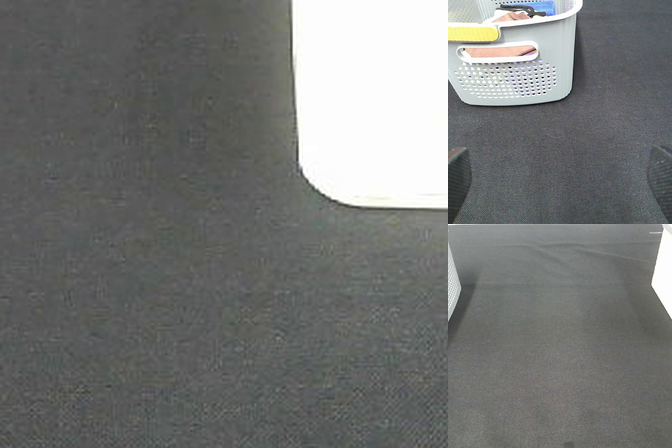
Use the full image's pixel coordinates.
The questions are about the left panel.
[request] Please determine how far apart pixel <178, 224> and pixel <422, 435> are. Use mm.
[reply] Just about 142 mm.
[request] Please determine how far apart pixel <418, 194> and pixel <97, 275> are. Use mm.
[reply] Just about 139 mm.
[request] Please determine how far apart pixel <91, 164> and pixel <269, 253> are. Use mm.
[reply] Just about 94 mm.
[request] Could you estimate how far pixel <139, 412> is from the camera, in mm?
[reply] Looks like 453 mm.
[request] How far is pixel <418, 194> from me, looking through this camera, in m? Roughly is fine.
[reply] Around 0.52 m.
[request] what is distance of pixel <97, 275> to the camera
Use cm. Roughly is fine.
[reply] Close to 50 cm.
